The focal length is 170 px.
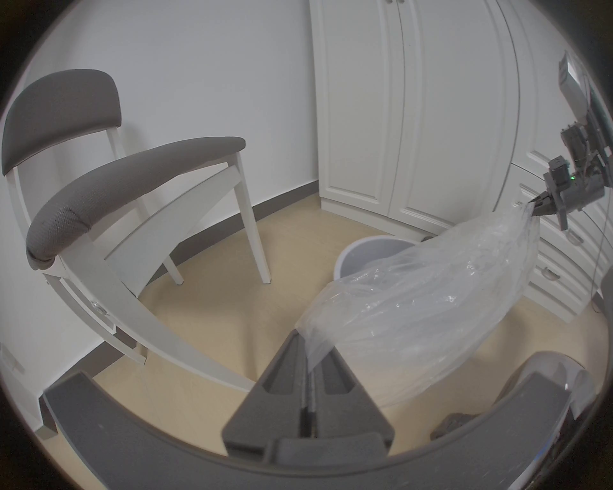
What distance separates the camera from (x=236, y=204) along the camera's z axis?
2.526 ft

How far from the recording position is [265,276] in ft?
1.733

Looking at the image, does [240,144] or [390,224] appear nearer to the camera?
[240,144]

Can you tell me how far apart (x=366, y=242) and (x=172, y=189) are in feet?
2.327

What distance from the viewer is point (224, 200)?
28.23 inches

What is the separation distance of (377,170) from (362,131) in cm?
17.4

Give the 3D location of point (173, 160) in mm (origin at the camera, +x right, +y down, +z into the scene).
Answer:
(-114, -73, 109)

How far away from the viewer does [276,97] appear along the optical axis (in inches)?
25.72

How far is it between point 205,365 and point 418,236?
80.8cm

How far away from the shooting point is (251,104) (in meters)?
0.592

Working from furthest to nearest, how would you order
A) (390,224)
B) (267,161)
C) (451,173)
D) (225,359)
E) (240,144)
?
(267,161) > (390,224) > (451,173) > (225,359) > (240,144)

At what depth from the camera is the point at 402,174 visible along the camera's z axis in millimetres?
558

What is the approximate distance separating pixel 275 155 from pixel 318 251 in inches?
22.61

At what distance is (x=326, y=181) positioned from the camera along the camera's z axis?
83.9 centimetres

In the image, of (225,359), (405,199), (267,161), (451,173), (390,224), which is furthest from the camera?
(267,161)

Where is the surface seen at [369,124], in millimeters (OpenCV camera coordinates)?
(252, -478, 538)

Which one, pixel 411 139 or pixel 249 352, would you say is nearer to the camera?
pixel 249 352

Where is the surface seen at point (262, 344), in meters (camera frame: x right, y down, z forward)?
(-0.113, 0.257, 0.382)

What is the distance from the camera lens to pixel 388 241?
0.323m

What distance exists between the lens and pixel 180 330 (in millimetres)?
398

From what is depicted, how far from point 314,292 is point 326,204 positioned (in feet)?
1.898

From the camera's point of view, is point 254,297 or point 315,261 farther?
point 315,261

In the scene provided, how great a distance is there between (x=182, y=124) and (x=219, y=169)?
24.5cm
